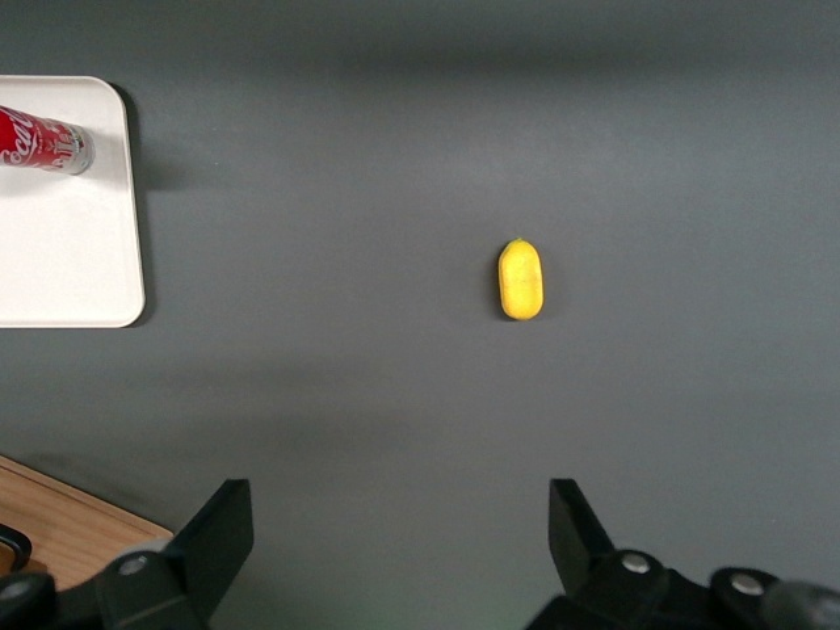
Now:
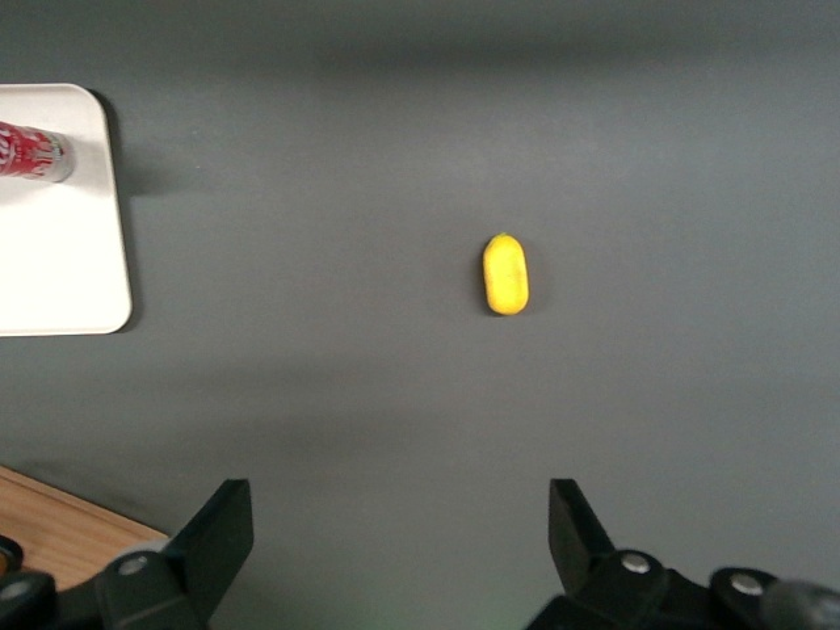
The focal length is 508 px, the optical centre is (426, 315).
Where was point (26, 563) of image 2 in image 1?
[34, 556]
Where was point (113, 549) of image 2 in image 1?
[118, 544]
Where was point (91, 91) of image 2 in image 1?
[112, 84]
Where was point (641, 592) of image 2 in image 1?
on the gripper
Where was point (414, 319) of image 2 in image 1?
[427, 322]
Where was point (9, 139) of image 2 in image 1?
[32, 131]
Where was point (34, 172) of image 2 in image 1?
[54, 164]
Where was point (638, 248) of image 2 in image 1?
[651, 257]
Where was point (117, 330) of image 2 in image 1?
[129, 324]
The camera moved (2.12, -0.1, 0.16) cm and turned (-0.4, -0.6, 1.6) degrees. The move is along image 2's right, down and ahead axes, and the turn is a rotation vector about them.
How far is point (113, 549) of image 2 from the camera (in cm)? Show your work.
In image 1: (118, 544)
Lens distortion: small
Without the rotation = (118, 544) rotated by (0.4, 0.6, -1.6) degrees = (133, 547)
Shift in x = 133 - 113 = 20 px
Pixels from centre = 133 - 426 = -293 px
Depth = (focal length * move right - pixels from centre * move ahead) / shift = (508 * 2.12 - (-293) * 0.16) / 20 = (1076.96 - (-46.88)) / 20 = 1123.84 / 20 = 56.2 cm
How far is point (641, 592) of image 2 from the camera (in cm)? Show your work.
In image 1: it moves with the camera, so can't triangulate
Estimated depth ≈ 8.6 cm
